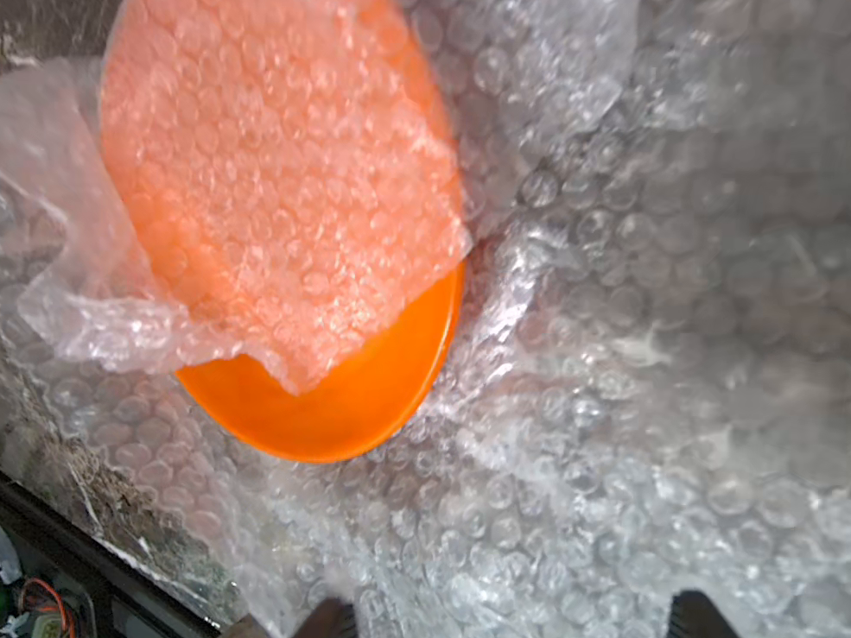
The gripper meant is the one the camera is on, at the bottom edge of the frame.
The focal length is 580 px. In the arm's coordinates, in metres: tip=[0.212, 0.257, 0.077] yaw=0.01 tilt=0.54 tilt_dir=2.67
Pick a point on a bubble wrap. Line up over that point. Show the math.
Bubble wrap: at (834, 379)
Spot straight below the gripper: (636, 446)
Offset right in the image ≈ 0.043 m
Offset up in the image ≈ 0.025 m
Image right, in the arm's axes = (cos(yaw), sin(yaw)) = (cos(0.01), sin(0.01)) = (1.000, 0.010)
Image up, in the arm's axes = (-sin(yaw), cos(yaw)) = (-0.010, 1.000)
Move = offset right × image right + offset up × image up = 0.043 × (1.000, 0.010) + 0.025 × (-0.010, 1.000) = (0.043, 0.025) m
Goal = tip + move = (0.212, 0.257) + (0.043, 0.025) = (0.255, 0.282) m
Distance to move = √(0.043² + 0.025²) = 0.050 m
Lined up before the move (within 0.02 m)? 0.050 ≥ 0.02, so no
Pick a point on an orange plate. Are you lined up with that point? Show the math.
Orange plate: at (320, 426)
Spot straight below the gripper: (636, 446)
Offset right in the image ≈ -0.097 m
Offset up in the image ≈ -0.009 m (as if seen from straight overhead; perspective puts the point's pixel above the landing spot)
Image right, in the arm's axes = (cos(yaw), sin(yaw)) = (cos(0.01), sin(0.01)) = (1.000, 0.010)
Image up, in the arm's axes = (-sin(yaw), cos(yaw)) = (-0.010, 1.000)
Move = offset right × image right + offset up × image up = -0.097 × (1.000, 0.010) + (-0.009) × (-0.010, 1.000) = (-0.097, -0.010) m
Goal = tip + move = (0.212, 0.257) + (-0.097, -0.010) = (0.115, 0.247) m
Distance to move = √((-0.097)² + (-0.010)²) = 0.098 m
Lined up (within 0.02 m)? 0.098 ≥ 0.02, so no
